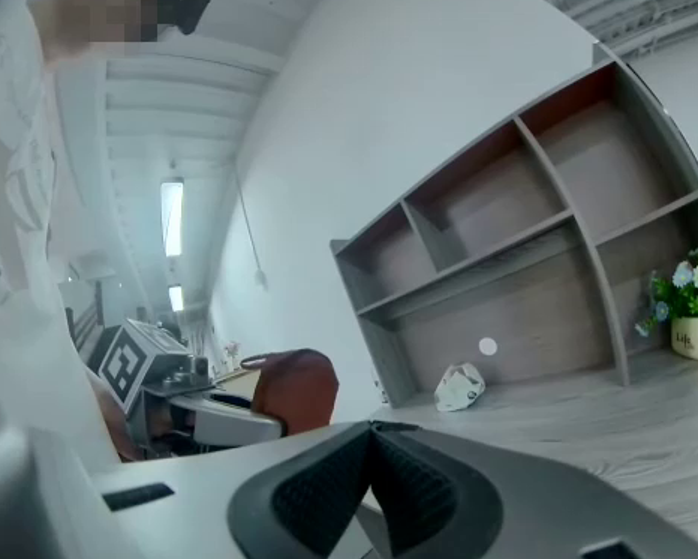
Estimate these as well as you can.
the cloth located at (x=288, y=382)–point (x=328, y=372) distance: 4.0 centimetres
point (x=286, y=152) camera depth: 127.7 centimetres
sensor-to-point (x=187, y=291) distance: 382.0 centimetres
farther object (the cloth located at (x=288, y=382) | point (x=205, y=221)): point (x=205, y=221)
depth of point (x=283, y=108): 129.2 centimetres
